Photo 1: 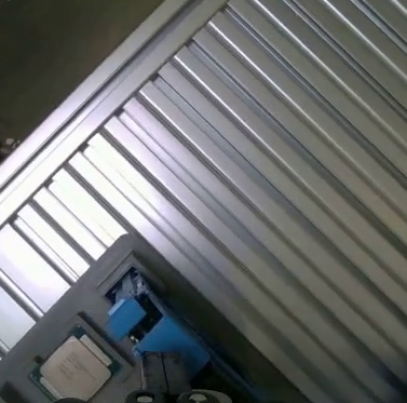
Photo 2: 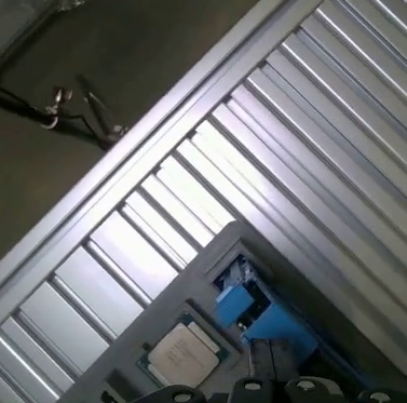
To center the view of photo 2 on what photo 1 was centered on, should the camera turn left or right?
right
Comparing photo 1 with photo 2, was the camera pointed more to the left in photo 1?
no
